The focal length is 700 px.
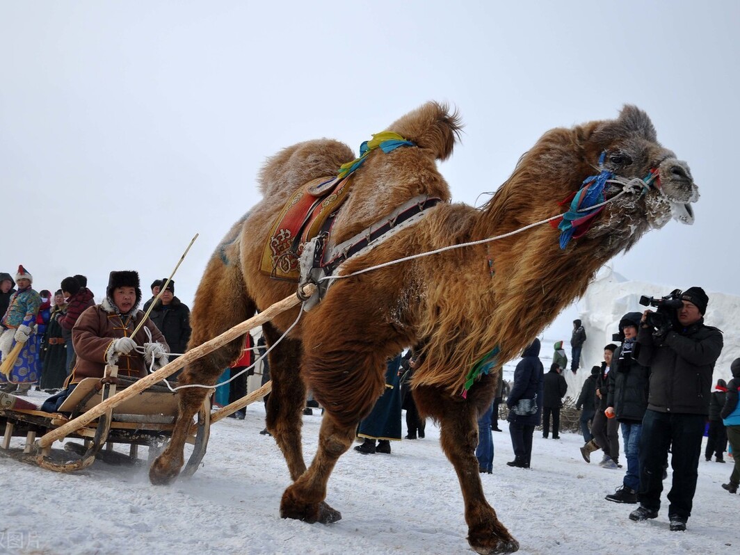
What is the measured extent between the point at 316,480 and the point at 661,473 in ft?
10.7

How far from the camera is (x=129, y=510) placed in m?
3.99

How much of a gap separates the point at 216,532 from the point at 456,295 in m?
1.81

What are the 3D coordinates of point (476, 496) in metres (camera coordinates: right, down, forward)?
(0.63, 1.31, 4.20)

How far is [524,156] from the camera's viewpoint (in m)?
4.12

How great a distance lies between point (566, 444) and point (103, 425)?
11.2 metres

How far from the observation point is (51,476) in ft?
15.6

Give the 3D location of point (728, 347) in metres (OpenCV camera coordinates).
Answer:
(11.35, 2.21, 22.06)

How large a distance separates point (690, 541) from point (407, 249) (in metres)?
3.13

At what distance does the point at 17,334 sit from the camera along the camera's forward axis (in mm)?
11711

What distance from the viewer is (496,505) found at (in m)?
5.82

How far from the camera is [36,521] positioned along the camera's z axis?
348 cm

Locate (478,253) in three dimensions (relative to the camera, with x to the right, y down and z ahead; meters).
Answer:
(0.62, -0.14, 3.99)

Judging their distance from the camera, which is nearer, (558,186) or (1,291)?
(558,186)

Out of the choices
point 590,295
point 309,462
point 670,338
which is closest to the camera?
point 670,338

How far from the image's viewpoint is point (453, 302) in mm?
3909

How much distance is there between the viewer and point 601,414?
1069 cm

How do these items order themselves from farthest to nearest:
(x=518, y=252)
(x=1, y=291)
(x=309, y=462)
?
(x=1, y=291) → (x=309, y=462) → (x=518, y=252)

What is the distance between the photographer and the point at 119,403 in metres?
4.97

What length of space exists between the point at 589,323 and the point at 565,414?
8162 millimetres

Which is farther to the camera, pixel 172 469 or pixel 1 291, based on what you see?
pixel 1 291

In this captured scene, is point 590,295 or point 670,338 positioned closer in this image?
point 670,338

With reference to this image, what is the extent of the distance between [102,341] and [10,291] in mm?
9269
